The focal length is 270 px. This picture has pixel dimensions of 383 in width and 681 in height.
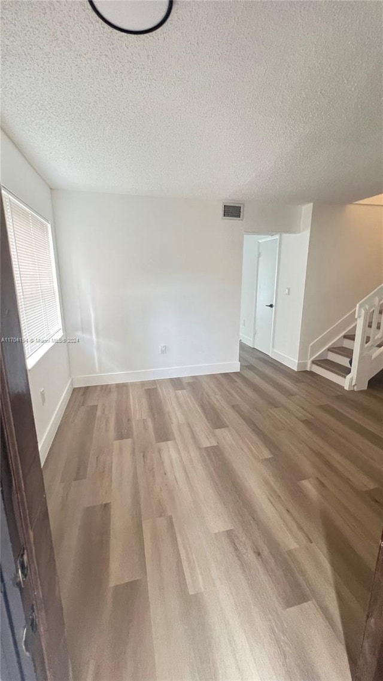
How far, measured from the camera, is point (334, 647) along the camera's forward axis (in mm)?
1101

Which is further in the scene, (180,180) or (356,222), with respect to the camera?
(356,222)

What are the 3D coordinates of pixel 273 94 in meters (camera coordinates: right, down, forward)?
(0.44, -1.30, 1.41)

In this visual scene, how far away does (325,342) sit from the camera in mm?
4242

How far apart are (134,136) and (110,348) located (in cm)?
243

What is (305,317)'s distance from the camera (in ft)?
13.2

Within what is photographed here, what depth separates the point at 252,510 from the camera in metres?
1.72

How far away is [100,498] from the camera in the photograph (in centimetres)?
183

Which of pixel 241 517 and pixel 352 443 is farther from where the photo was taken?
pixel 352 443

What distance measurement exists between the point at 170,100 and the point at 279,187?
1908 mm

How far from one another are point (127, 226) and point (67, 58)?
86.1 inches

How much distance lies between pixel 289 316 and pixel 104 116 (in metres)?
3.55

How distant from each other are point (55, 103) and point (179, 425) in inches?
102

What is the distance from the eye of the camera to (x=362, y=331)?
3.35 metres

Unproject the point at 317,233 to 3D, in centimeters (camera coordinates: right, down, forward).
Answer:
(180, -153, 380)

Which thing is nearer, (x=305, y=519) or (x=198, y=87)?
(x=198, y=87)

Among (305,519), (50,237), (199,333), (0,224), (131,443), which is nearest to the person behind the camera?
(0,224)

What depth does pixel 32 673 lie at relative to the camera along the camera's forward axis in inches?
22.2

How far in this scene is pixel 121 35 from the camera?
3.49 feet

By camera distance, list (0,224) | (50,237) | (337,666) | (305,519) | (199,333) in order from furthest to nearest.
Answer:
(199,333) → (50,237) → (305,519) → (337,666) → (0,224)

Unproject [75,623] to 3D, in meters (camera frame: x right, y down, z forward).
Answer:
(-0.51, 1.23, 1.15)

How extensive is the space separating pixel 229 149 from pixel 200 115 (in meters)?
0.51

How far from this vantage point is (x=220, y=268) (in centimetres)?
375
